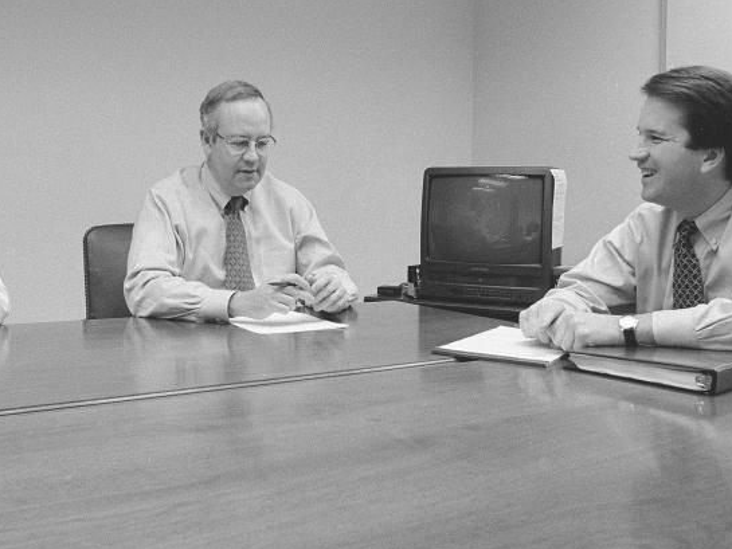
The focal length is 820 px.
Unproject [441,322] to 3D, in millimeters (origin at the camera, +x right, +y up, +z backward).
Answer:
(185, -119, -2065)

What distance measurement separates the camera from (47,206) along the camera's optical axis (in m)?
3.60

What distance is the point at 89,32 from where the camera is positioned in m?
3.62

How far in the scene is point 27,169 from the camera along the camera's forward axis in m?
3.53

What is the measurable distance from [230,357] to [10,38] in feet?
8.39

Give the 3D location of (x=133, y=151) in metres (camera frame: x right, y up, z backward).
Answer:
(-1.09, 0.58, -3.79)

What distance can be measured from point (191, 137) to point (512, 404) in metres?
3.05

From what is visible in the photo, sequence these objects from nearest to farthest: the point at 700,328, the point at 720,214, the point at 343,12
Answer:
1. the point at 700,328
2. the point at 720,214
3. the point at 343,12

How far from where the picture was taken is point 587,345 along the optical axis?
153cm

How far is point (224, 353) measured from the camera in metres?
1.60

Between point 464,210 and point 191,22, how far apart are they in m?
1.73

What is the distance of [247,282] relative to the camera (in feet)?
8.19

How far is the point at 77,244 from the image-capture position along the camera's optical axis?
3690 millimetres

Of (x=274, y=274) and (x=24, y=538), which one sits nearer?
(x=24, y=538)

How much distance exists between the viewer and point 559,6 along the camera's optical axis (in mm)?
4386

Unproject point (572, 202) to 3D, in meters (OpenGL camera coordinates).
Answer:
(1.08, 0.38, -4.39)

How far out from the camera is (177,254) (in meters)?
2.43

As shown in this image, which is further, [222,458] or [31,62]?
[31,62]

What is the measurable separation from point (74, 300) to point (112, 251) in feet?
4.77

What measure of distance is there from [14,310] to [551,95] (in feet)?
9.61

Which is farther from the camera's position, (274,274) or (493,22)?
(493,22)

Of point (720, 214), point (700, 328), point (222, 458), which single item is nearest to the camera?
point (222, 458)

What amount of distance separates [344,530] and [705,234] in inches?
57.0
